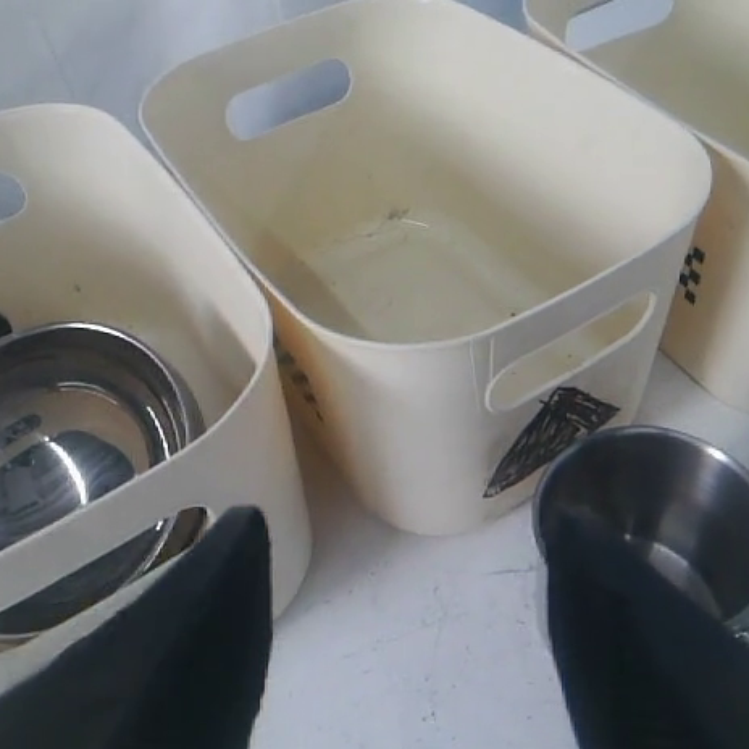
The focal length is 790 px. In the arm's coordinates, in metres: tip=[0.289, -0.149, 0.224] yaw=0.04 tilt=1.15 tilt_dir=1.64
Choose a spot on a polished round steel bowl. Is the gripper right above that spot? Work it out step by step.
Polished round steel bowl: pixel (62, 410)
Where the gripper would land: below the picture
Gap right in the picture ≈ -0.149 m
Gap up in the picture ≈ 0.151 m
Picture right, in the arm's axes = (cos(yaw), sin(yaw)) = (cos(0.04), sin(0.04)) = (0.999, 0.040)
Picture up, in the arm's axes = (-sin(yaw), cos(yaw)) = (-0.040, 0.999)
Move = gap right × picture right + gap up × picture up = -0.149 × (0.999, 0.040) + 0.151 × (-0.040, 0.999) = (-0.155, 0.145) m
Goal = tip + move = (0.289, -0.149) + (-0.155, 0.145) = (0.134, -0.004) m
Distance to move = √((-0.155)² + 0.145²) = 0.212 m
Lined up (within 0.02 m)? 0.212 ≥ 0.02, so no
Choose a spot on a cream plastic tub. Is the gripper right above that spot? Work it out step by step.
Cream plastic tub: pixel (462, 234)
Where the gripper would land: below the picture
Gap right in the picture ≈ 0.023 m
Gap up in the picture ≈ 0.350 m
Picture right, in the arm's axes = (cos(yaw), sin(yaw)) = (cos(0.04), sin(0.04)) = (0.999, 0.040)
Picture up, in the arm's axes = (-sin(yaw), cos(yaw)) = (-0.040, 0.999)
Move = gap right × picture right + gap up × picture up = 0.023 × (0.999, 0.040) + 0.350 × (-0.040, 0.999) = (0.009, 0.351) m
Goal = tip + move = (0.289, -0.149) + (0.009, 0.351) = (0.298, 0.202) m
Distance to move = √(0.009² + 0.351²) = 0.351 m
Lined up (within 0.02 m)? 0.351 ≥ 0.02, so no
